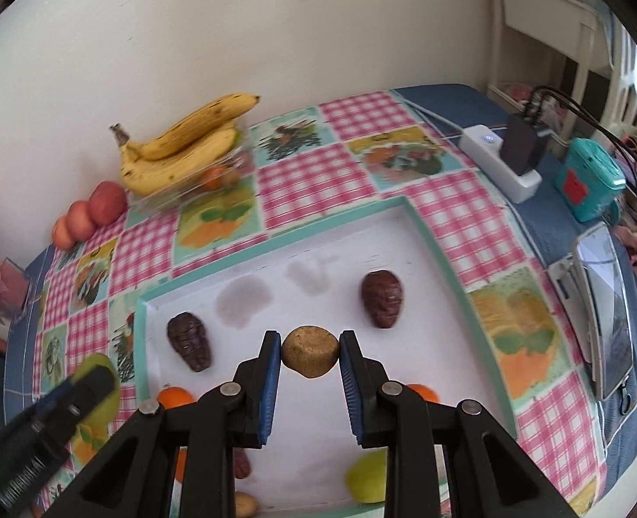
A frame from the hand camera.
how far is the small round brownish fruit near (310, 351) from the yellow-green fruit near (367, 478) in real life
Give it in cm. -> roughly 10.4 cm
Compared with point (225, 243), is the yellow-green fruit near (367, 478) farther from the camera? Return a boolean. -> false
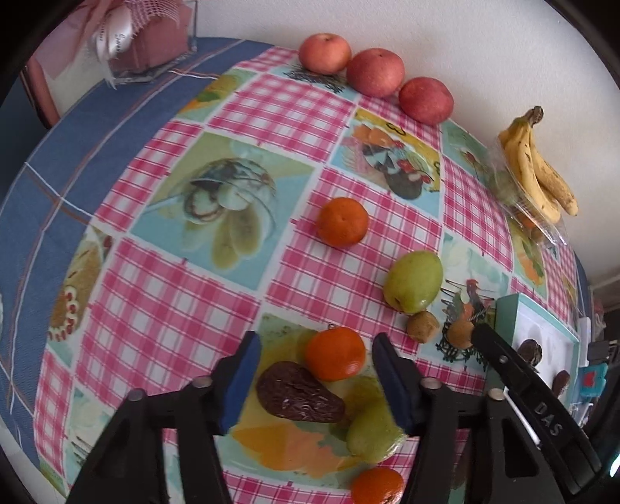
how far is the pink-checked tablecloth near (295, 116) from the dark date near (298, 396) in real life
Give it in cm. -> roughly 23.5 cm
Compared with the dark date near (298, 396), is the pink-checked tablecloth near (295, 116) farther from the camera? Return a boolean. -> true
